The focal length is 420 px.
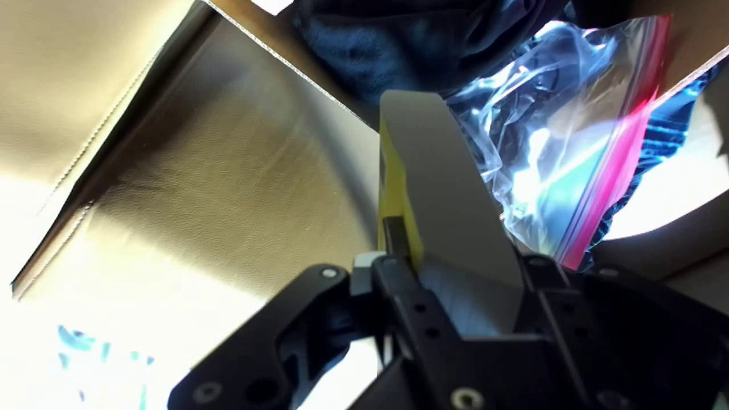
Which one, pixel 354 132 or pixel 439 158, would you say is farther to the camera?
pixel 354 132

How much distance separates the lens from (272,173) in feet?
1.27

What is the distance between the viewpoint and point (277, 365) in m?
0.09

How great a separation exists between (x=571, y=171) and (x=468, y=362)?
0.41 m

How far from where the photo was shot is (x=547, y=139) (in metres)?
0.45

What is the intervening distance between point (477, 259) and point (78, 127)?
295 mm

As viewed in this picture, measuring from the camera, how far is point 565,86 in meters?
0.44

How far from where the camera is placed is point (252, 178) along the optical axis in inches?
14.78

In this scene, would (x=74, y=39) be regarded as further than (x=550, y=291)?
Yes

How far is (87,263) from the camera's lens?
1.008ft

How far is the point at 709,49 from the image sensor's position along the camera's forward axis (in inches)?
14.49

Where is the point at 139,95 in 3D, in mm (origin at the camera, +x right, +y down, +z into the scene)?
(-183, -89, 336)

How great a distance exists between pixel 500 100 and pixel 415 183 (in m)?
0.35

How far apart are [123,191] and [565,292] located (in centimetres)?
30.9

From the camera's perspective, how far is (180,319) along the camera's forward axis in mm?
354

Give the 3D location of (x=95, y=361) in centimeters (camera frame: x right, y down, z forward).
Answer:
(-37.6, 21.6, 58.0)

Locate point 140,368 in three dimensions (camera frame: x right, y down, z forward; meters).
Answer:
(-0.316, 0.227, 0.586)

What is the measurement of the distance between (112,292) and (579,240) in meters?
0.44

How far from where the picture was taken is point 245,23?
36.2 centimetres

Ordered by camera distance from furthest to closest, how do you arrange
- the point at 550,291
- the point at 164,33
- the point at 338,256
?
1. the point at 338,256
2. the point at 164,33
3. the point at 550,291

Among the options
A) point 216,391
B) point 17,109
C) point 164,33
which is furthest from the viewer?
point 164,33

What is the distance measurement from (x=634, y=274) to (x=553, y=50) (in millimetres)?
387

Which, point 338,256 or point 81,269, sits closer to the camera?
point 81,269
